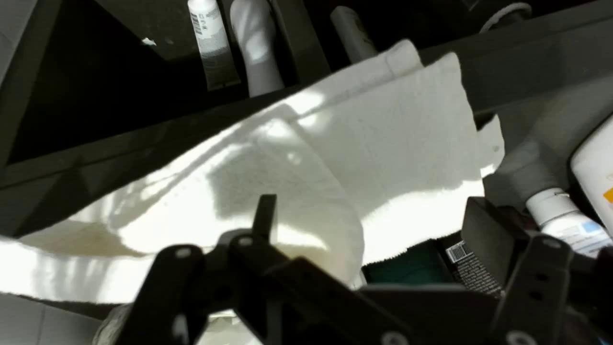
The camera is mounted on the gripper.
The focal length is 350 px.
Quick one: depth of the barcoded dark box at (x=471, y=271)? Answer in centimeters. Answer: 28.5cm
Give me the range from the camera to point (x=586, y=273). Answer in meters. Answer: 0.110m
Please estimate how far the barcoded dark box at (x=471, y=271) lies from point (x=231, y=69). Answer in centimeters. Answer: 35.9cm
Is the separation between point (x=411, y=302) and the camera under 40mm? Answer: no
